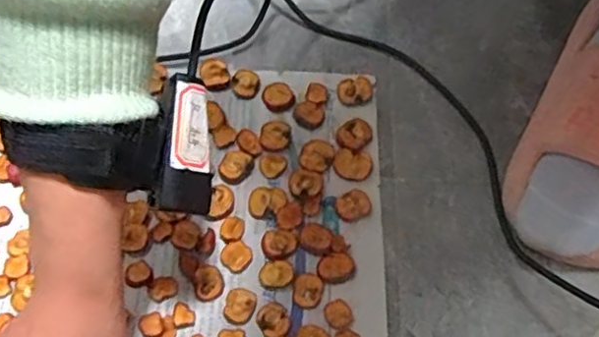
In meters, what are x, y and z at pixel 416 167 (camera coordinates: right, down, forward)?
(0.084, 0.000, 0.456)

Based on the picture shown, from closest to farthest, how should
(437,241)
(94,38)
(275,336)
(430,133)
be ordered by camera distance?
(94,38) → (275,336) → (437,241) → (430,133)

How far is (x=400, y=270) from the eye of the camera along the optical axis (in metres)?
0.416

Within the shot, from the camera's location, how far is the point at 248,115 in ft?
1.563

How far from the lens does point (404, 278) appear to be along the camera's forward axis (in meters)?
0.413

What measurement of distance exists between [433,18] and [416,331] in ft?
0.897

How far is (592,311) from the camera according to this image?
15.91 inches

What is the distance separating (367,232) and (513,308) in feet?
0.348

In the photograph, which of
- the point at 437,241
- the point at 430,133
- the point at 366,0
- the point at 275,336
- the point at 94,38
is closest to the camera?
the point at 94,38

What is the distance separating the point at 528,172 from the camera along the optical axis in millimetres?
425

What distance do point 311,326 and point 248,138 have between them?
14.5 centimetres

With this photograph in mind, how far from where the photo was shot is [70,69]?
0.257 m

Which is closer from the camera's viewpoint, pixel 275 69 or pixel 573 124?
pixel 573 124

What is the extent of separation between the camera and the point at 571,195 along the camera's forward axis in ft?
1.340

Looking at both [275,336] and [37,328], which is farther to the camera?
[275,336]

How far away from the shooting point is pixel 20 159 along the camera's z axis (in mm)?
268

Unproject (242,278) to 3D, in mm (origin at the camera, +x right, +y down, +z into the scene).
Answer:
(-37, 72, 410)

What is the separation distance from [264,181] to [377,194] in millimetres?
80

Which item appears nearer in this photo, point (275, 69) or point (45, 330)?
point (45, 330)

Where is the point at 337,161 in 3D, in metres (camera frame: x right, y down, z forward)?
(0.027, -0.004, 0.452)

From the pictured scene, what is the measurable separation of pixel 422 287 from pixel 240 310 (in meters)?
0.119

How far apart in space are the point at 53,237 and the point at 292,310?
0.171m

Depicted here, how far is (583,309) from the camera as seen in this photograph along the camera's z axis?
1.328 feet
